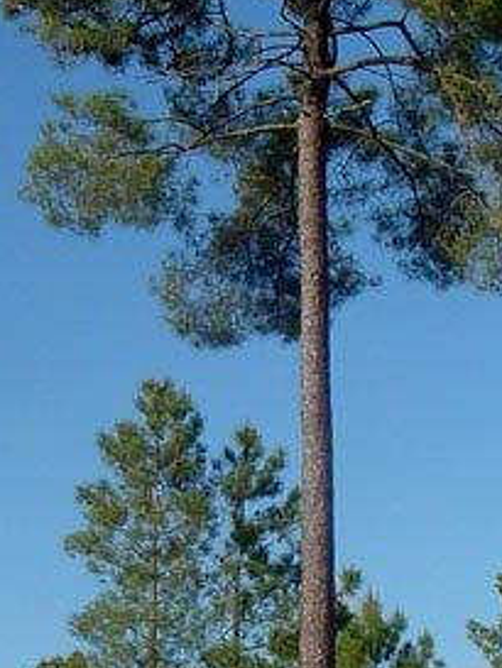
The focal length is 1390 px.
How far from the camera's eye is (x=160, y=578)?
77.6ft

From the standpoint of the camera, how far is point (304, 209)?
14296 millimetres

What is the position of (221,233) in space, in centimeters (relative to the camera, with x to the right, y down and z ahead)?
(-36, -123, 1700)

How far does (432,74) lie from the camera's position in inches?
584

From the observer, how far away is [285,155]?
16.7 metres

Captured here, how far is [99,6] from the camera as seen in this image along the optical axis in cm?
1532

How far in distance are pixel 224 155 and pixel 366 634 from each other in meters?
16.8

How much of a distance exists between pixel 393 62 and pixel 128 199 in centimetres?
339

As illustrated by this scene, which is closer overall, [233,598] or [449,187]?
[449,187]

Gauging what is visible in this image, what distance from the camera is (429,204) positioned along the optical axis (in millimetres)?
16449

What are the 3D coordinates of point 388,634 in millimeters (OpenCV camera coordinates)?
(3065, 6725, 30933)

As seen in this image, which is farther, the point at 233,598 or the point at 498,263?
the point at 233,598

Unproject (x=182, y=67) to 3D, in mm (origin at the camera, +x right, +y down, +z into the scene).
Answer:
(-785, -3061, 15931)

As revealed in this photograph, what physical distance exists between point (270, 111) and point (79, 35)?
2.44m

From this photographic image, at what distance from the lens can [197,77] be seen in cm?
1596

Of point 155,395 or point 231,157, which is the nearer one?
point 231,157

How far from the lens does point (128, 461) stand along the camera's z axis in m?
24.1

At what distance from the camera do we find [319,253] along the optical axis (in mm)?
14074

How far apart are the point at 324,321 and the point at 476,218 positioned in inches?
97.1

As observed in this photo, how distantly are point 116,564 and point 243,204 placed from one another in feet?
29.5

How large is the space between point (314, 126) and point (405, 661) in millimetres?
19017
